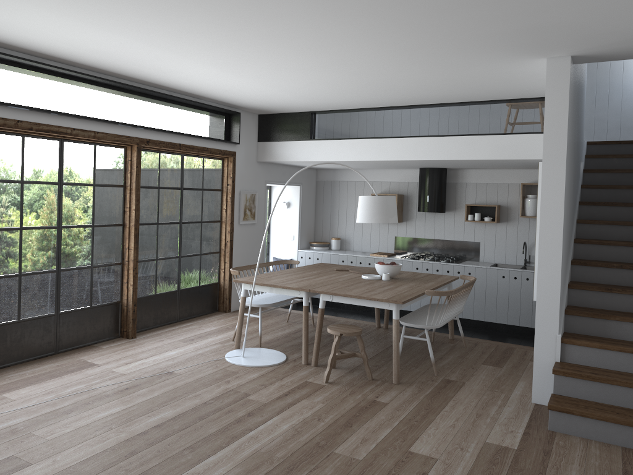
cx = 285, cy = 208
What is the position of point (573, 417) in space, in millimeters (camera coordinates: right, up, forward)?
(2071, -1498, 3906)

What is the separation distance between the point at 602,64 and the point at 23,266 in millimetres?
7585

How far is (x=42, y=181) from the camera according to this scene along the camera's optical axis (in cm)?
525

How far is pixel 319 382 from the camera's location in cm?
487

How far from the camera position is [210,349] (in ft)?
19.1

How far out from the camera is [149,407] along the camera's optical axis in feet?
13.7

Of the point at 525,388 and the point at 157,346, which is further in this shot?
the point at 157,346

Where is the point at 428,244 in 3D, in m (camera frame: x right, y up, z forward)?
(2.28, -0.58, 8.68)

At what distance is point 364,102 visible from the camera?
6.83m

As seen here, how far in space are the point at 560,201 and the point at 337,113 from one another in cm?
364

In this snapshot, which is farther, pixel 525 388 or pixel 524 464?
pixel 525 388

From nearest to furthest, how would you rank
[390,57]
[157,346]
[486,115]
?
1. [390,57]
2. [157,346]
3. [486,115]

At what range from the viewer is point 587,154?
6.75m

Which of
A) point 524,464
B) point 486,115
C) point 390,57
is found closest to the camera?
point 524,464

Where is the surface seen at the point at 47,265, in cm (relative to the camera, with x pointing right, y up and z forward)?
(-231, -56, 533)

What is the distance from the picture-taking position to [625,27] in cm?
366

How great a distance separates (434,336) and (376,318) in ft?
2.83

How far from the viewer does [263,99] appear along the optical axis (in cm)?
679

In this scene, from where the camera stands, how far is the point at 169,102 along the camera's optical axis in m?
6.64

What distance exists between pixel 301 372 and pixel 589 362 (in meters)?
2.42

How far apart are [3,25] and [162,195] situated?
2936 mm

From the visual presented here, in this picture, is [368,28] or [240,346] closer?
[368,28]

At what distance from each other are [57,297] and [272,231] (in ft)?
15.1
